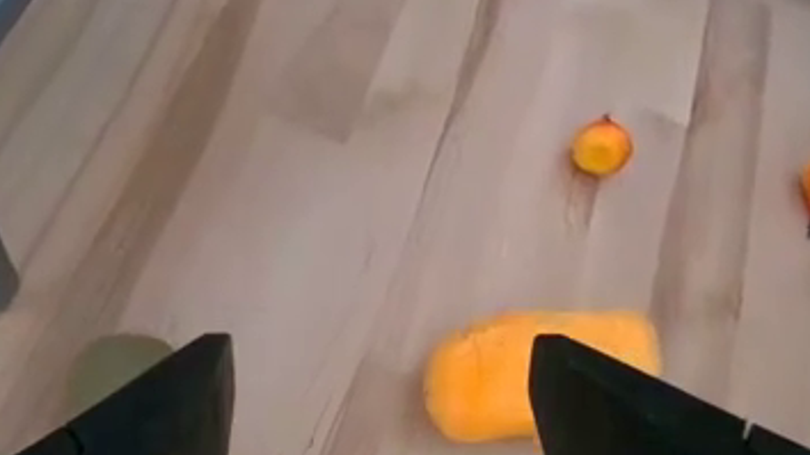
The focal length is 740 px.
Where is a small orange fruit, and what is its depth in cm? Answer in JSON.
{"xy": [600, 142], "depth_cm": 39.6}
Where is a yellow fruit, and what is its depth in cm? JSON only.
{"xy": [479, 405], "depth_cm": 31.0}
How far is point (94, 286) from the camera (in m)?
0.342
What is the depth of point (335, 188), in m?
0.384
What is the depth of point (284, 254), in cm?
36.5
